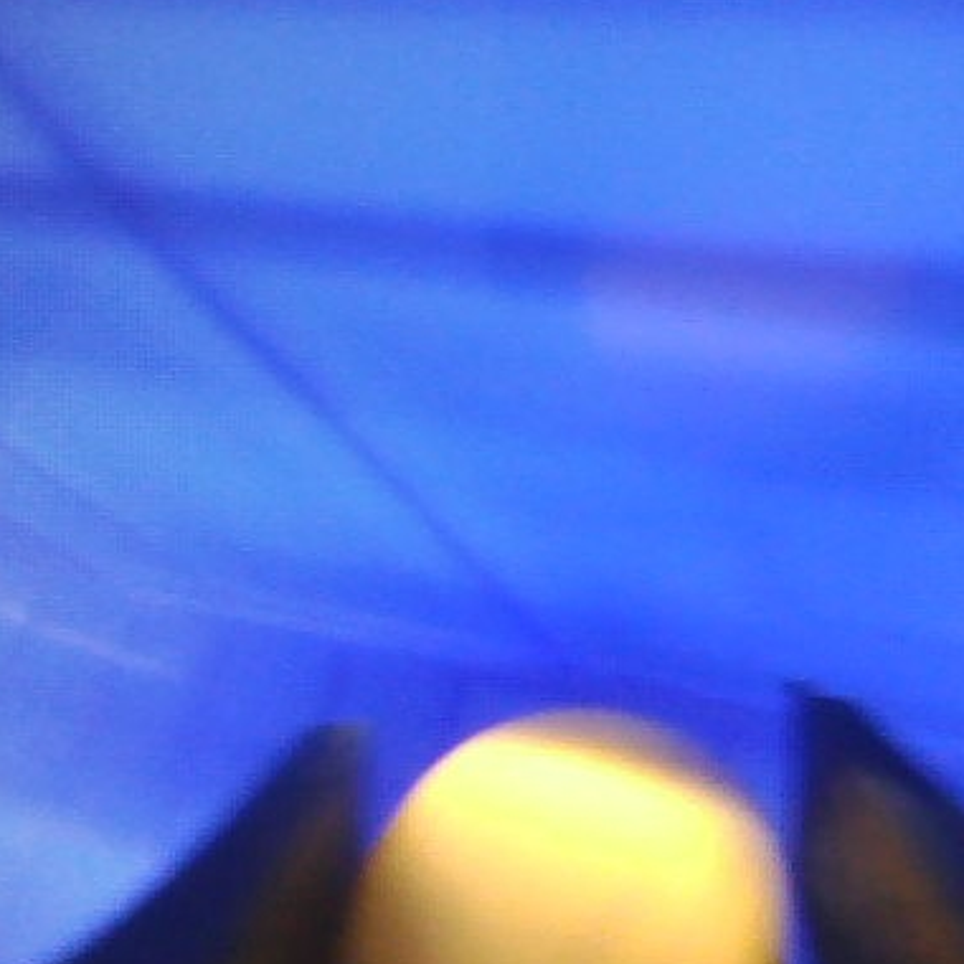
distance from fingertips to the yellow button @ (577,911)? A rough figure will do.

2cm

